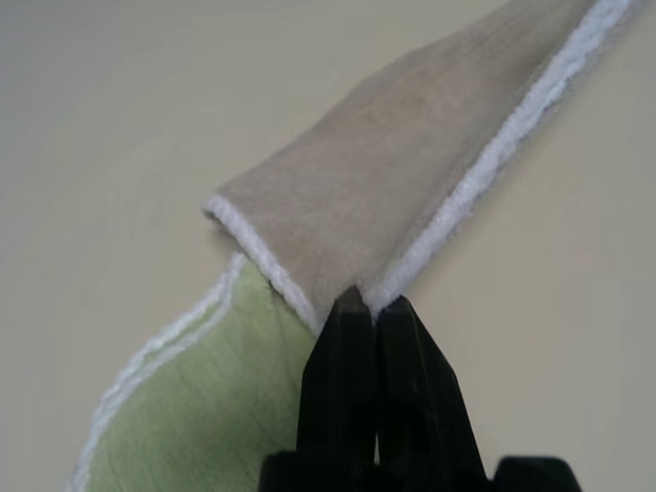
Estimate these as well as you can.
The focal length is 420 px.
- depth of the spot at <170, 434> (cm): 15.3
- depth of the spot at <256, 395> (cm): 15.8
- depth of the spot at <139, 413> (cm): 15.6
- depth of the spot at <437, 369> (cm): 8.4
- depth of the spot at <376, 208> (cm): 18.0
